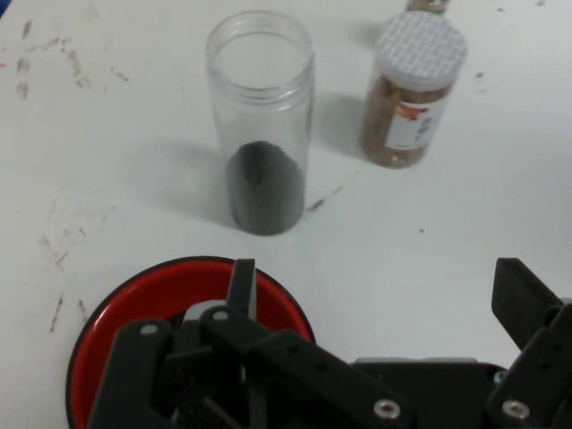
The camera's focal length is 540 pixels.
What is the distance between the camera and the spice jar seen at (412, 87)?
Approx. 387 millimetres.
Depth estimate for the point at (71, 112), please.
Approx. 505 millimetres.
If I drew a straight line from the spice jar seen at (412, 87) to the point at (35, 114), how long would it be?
Approx. 341 millimetres.
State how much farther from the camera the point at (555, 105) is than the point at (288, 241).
Approx. 69 millimetres.
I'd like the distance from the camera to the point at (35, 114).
Approx. 503 millimetres.
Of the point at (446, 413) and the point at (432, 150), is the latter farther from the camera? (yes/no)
Yes.
